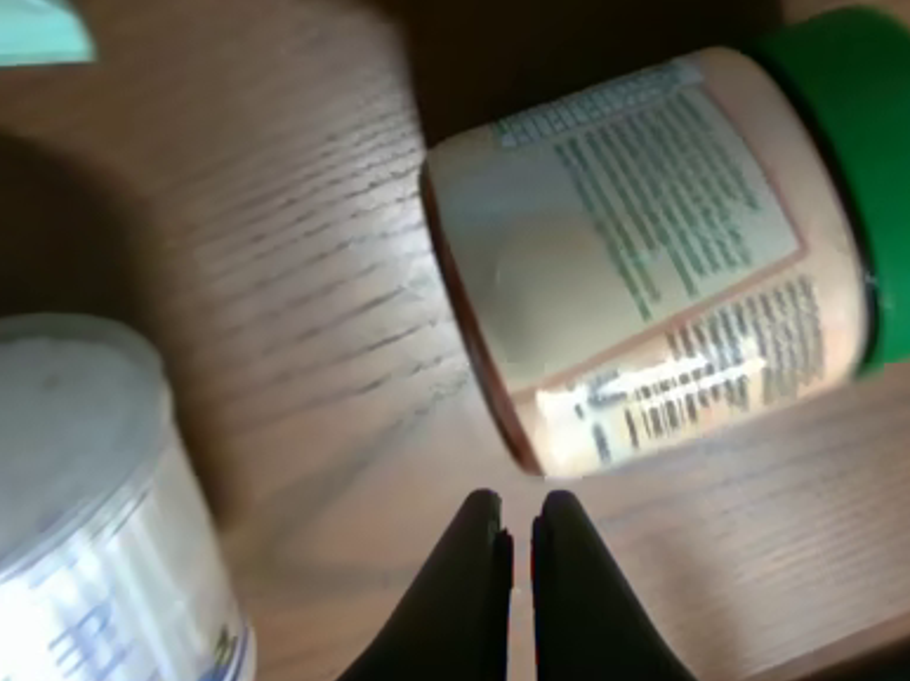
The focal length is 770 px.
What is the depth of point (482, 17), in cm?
15.4
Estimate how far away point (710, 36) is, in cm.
16.4
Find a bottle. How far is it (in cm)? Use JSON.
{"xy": [720, 227], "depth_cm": 11.4}
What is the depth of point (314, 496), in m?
0.21
